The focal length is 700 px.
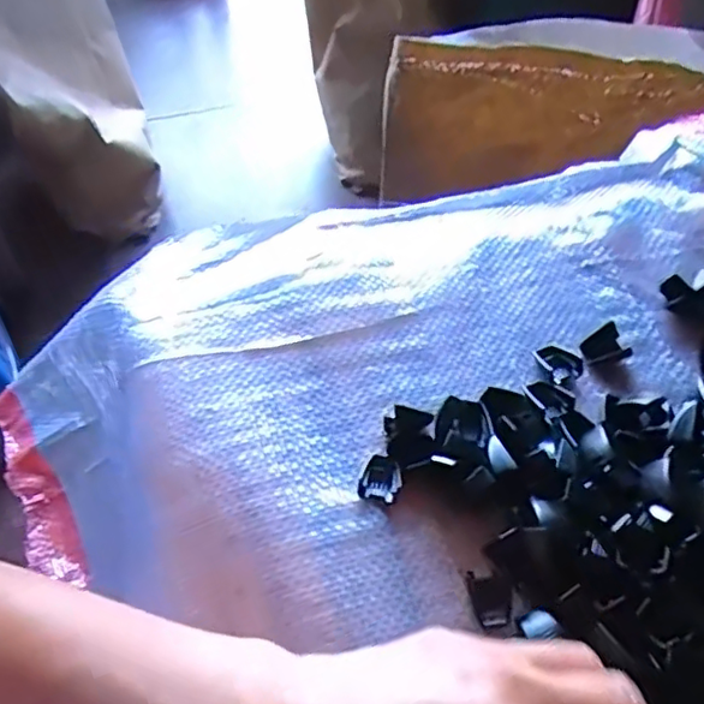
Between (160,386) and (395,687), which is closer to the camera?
(395,687)

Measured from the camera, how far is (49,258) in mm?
1548

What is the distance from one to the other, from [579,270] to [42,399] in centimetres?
36.1

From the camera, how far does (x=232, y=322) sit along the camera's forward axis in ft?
1.276

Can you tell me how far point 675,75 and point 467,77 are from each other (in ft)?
0.602

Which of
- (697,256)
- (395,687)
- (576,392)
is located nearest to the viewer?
(395,687)

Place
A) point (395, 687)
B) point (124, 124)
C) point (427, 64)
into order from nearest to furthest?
point (395, 687) → point (427, 64) → point (124, 124)

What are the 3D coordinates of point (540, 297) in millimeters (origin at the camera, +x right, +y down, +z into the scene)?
(107, -32, 404)

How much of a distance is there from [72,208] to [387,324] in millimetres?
1201

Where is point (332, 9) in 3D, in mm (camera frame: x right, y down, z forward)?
(-40, -688, 1369)

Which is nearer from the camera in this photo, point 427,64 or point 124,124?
point 427,64

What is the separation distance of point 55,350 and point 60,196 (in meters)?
1.024

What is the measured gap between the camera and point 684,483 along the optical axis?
12.34 inches

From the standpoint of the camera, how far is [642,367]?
1.228 ft

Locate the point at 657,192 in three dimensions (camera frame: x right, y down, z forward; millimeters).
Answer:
(196, -103, 455)

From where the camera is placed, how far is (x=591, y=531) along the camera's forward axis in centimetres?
30.5

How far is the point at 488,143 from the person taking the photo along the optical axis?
0.669m

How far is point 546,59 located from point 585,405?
38.9 centimetres

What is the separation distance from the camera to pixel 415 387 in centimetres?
36.9

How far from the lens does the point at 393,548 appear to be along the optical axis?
1.041ft

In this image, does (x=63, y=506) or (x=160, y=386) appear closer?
(x=160, y=386)

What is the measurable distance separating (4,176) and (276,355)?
1.198 metres

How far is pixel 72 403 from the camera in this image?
1.505 feet
